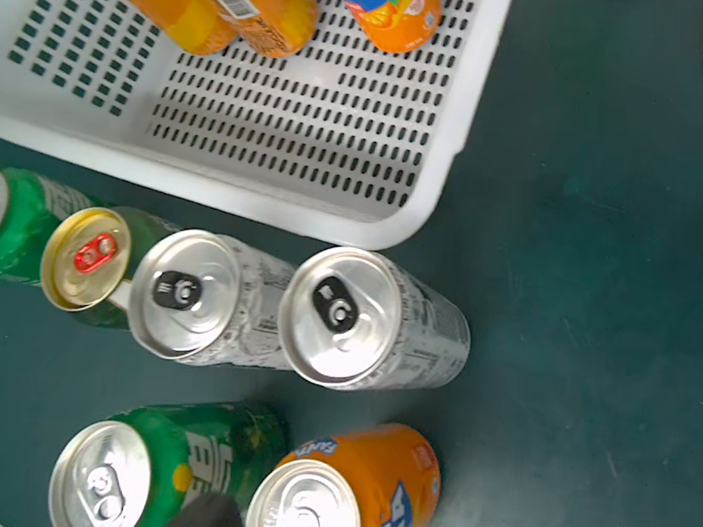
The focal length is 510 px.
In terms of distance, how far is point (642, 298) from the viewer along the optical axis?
0.306 m

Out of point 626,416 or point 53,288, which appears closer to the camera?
point 626,416

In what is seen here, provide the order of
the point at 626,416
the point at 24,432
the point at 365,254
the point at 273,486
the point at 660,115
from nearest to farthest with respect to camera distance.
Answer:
the point at 365,254, the point at 273,486, the point at 626,416, the point at 660,115, the point at 24,432

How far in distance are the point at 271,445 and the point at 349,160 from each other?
0.198 meters

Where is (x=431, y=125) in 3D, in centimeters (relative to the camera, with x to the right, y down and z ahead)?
(6.6, -10.3, 39.6)

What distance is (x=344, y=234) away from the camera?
278mm

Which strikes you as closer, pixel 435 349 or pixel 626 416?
pixel 435 349

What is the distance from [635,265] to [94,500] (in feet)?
1.073

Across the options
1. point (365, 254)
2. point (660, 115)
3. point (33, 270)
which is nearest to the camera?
point (365, 254)

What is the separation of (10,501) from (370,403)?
281 millimetres

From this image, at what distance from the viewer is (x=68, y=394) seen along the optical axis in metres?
0.458

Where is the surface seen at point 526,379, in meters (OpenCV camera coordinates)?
(0.117, 0.072, 0.325)

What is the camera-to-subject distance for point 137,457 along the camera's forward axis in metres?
0.282

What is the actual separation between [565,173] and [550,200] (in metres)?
0.023

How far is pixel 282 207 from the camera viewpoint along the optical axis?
0.968 feet

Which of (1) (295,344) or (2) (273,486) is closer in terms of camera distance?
(1) (295,344)

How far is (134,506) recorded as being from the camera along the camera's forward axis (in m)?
0.277

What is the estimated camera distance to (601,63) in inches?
13.85

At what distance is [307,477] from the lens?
24.5 cm

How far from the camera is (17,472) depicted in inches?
17.99

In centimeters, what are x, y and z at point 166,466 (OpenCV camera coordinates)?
(-8.5, 9.1, 28.2)

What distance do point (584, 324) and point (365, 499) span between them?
17.8cm

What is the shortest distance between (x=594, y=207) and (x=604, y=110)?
0.072m
